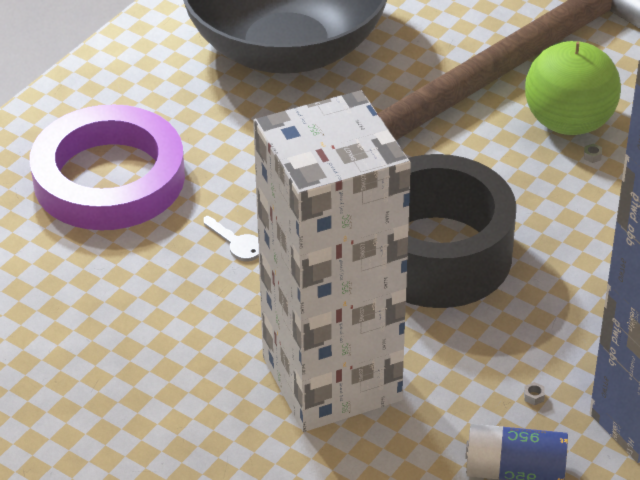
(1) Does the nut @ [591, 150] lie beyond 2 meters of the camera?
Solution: No.
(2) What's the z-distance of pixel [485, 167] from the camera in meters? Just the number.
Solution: 1.34
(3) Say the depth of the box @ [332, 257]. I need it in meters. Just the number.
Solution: 1.13
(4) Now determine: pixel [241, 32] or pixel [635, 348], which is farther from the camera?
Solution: pixel [241, 32]
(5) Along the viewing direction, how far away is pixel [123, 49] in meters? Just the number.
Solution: 1.51
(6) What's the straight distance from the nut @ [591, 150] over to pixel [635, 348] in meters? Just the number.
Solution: 0.30
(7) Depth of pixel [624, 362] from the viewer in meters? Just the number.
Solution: 1.17
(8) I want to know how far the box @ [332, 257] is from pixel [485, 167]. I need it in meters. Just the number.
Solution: 0.25
